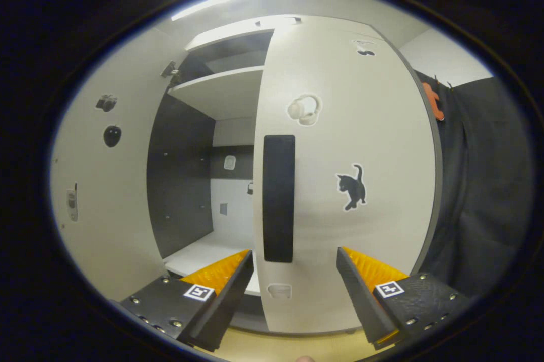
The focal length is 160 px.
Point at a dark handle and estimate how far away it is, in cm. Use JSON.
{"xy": [279, 142], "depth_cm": 13.6}
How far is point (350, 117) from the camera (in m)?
0.163
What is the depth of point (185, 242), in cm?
33.0
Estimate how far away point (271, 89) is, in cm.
16.6
